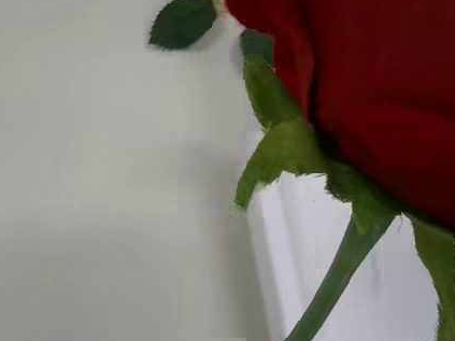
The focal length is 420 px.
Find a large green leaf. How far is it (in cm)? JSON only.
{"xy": [183, 22], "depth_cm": 26.1}
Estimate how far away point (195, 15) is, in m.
0.260
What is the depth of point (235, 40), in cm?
27.1
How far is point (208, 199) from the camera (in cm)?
26.6
